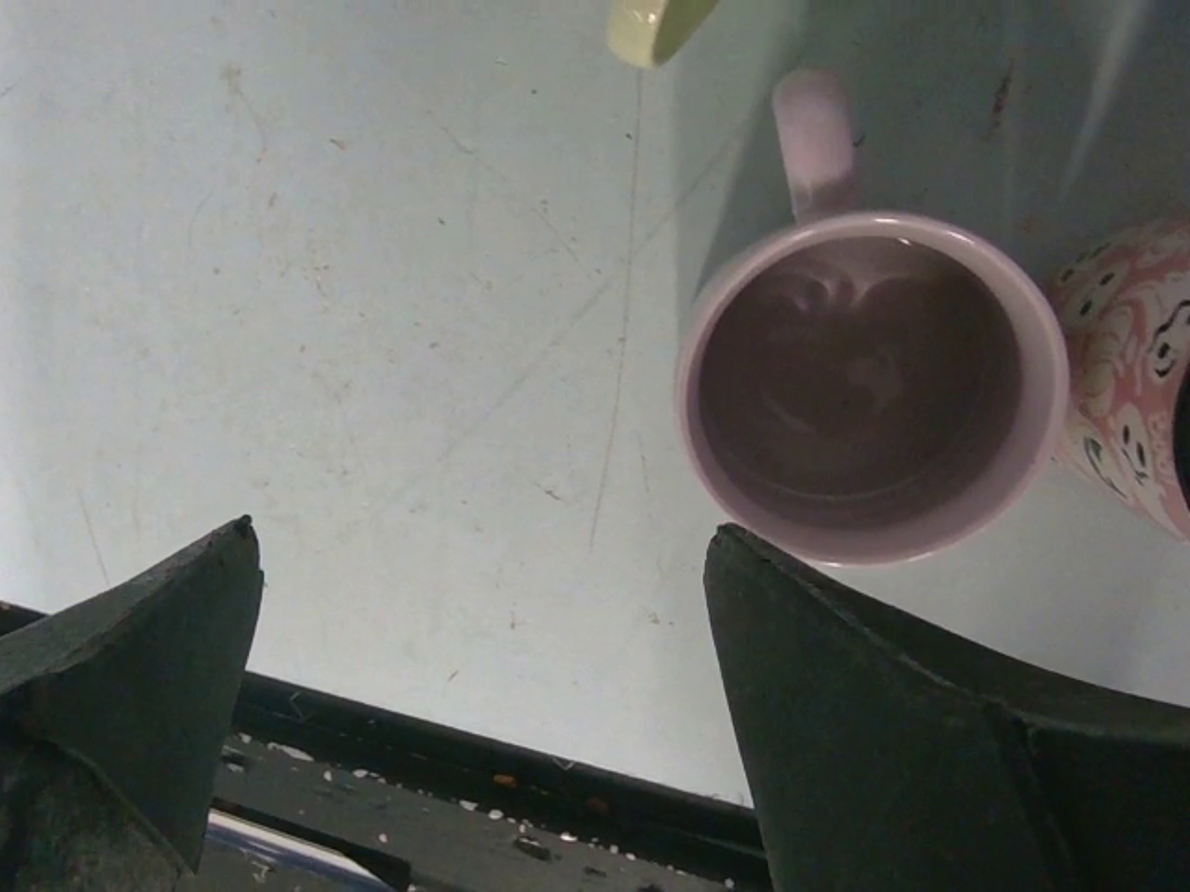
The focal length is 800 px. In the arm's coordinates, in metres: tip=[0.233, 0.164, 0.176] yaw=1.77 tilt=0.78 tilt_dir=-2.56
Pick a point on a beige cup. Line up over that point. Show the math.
Beige cup: pixel (874, 370)
Spot straight below the gripper: (635, 419)
Gap right in the image ≈ 0.082 m
Gap up in the image ≈ 0.021 m
Image right, in the arm's axes = (cos(yaw), sin(yaw)) = (cos(1.77), sin(1.77)) = (-0.198, 0.980)
Image up, in the arm's axes = (-sin(yaw), cos(yaw)) = (-0.980, -0.198)
Move = gap right × image right + gap up × image up = 0.082 × (-0.198, 0.980) + 0.021 × (-0.980, -0.198) = (-0.037, 0.076) m
New position = tip + move = (0.233, 0.164) + (-0.037, 0.076) = (0.196, 0.240) m
Distance to move = √((-0.037)² + 0.076²) = 0.085 m
Lined up before the move (within 0.02 m)? 0.085 ≥ 0.02, so no
